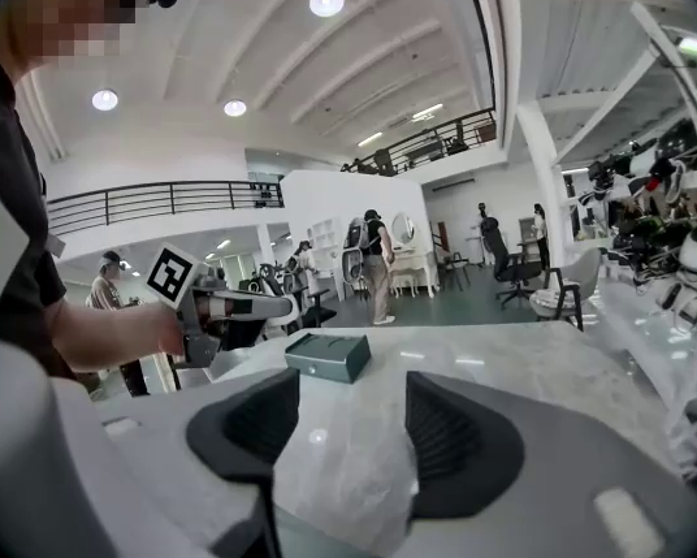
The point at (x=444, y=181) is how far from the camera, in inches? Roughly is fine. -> 197 inches.
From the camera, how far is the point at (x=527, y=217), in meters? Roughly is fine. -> 3.92 meters.
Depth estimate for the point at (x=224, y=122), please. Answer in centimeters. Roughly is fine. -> 442 centimeters.
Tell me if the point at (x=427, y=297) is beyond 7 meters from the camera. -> No.
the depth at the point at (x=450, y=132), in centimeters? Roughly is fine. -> 422 centimeters.
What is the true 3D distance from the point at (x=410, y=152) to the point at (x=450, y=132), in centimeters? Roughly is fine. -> 128 centimeters.
